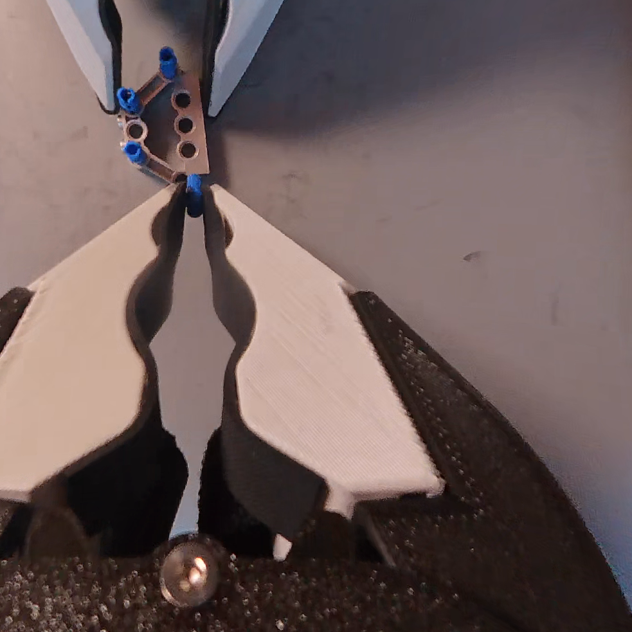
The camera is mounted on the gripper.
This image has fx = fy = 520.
Tell me how far into the scene point <524, 121> sits, measured from the camera. ~187 mm
how far is it point <488, 584> to point <436, 396> ~26 mm
How far from point <423, 487> is point <536, 258>? ~145 mm
Point <536, 258>: how much farther than point <436, 396>? ~113 mm
closer to camera: point <488, 584> or point <193, 61>? point <488, 584>
